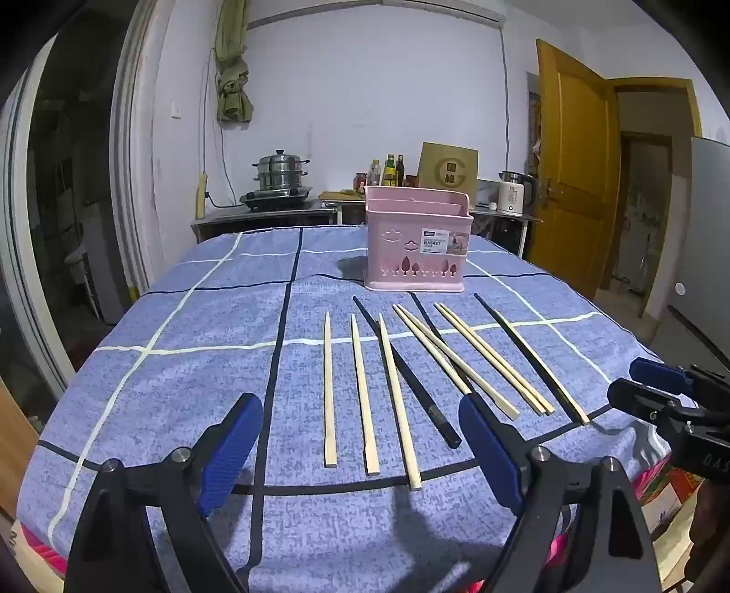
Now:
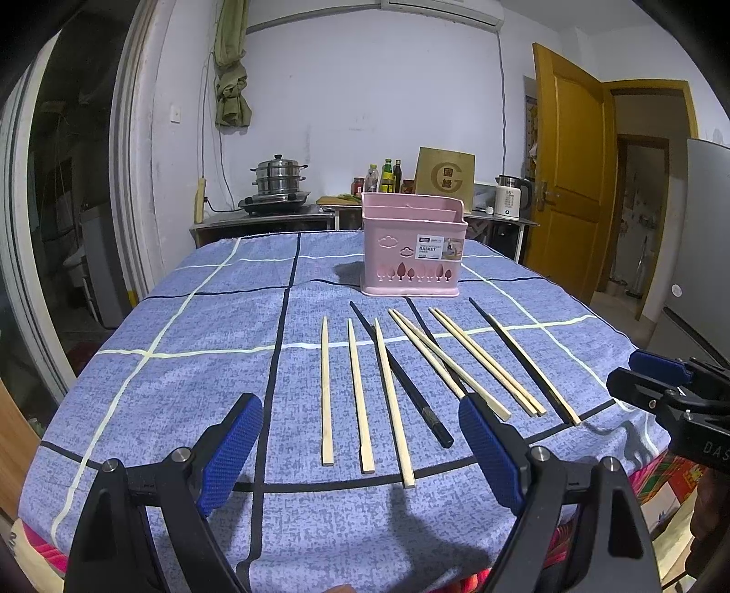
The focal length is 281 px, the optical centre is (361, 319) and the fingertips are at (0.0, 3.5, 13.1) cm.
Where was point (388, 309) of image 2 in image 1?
[392, 304]
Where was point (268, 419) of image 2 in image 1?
[268, 418]
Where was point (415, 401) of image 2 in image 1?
[421, 399]
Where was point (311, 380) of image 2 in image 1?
[314, 377]
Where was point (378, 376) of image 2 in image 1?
[382, 373]
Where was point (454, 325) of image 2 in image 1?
[460, 320]
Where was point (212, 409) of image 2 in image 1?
[210, 407]
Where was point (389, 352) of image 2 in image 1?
[394, 348]
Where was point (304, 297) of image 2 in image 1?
[306, 292]
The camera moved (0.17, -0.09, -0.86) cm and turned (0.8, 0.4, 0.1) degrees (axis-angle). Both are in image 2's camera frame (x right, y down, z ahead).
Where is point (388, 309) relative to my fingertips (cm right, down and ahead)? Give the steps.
Match in image 1: (392, 304)
Lens distortion: small
With the camera's turn undone = (392, 304) rotated by (-0.8, -0.4, -0.1) degrees = (390, 308)
Shift in x = 390 - 388 = 2 px, too small to triangulate
Depth by eye ~ 35.5 cm
Right of the camera = (x - centre x) * depth / focal length = (388 - 361) * 35.5 / 281 = 3.4 cm
Down from the camera = (y - centre y) * depth / focal length = (309 - 319) * 35.5 / 281 = -1.3 cm
Offset = (right, down, depth) - fingertips = (3.4, -1.3, 35.5) - (0.0, 3.5, 13.1) = (3.4, -4.8, 22.4) cm
Would the fingertips close on that exact spot? no
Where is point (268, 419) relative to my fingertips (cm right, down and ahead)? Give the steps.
Match in image 1: (268, 418)
Lens distortion: small
With the camera's turn undone = (268, 418) rotated by (-0.8, -0.4, -0.1) degrees = (266, 423)
Shift in y = 423 - 419 = 4 px, too small to triangulate
Depth by eye ~ 19.5 cm
Right of the camera ~ -7.1 cm
Down from the camera ~ 7.6 cm
Offset = (right, down, depth) - fingertips = (-7.1, 7.6, 19.5) - (0.0, 3.5, 13.1) = (-7.1, 4.1, 6.4) cm
Would the fingertips close on that exact spot? no
